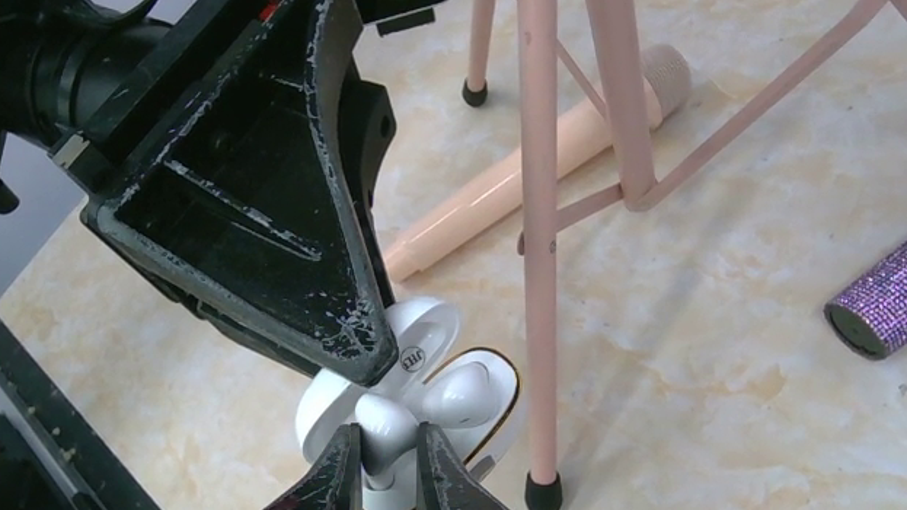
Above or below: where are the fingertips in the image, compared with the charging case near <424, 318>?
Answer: below
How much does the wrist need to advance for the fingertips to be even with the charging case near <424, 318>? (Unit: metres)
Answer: 0.025
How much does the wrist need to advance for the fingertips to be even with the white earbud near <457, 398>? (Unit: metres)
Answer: 0.010
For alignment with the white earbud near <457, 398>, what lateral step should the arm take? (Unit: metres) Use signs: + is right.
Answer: 0.016
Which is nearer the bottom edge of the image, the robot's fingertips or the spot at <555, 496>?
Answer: the spot at <555, 496>
